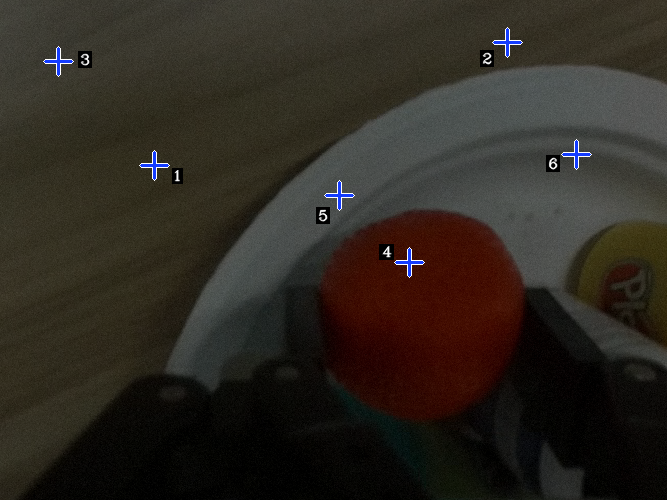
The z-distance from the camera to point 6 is 21.1 cm.
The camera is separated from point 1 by 18.8 cm.
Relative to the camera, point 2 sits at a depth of 20.8 cm.
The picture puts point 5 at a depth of 18.7 cm.
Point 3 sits 17.6 cm from the camera.
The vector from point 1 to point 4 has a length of 7.2 cm.
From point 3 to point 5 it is 7.5 cm.
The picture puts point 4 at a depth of 15.9 cm.
